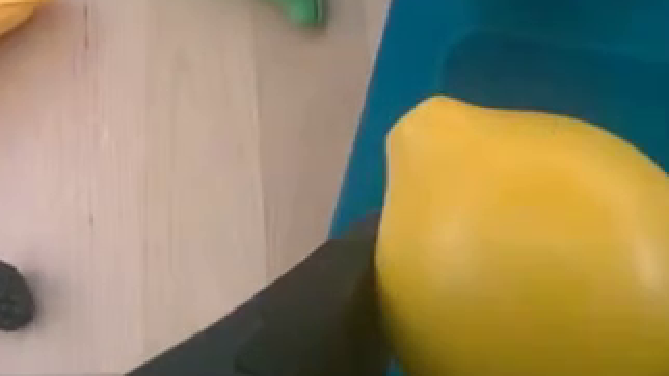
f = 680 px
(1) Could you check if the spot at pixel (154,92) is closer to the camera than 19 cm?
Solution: nope
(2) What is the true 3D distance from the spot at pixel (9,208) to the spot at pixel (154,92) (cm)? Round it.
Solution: approx. 7 cm
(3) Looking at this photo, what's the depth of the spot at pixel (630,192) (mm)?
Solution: approx. 77 mm
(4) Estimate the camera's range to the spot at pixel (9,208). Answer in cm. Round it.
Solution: approx. 30 cm
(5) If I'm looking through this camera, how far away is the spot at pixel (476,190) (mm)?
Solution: approx. 82 mm
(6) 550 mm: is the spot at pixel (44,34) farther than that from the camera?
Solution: nope
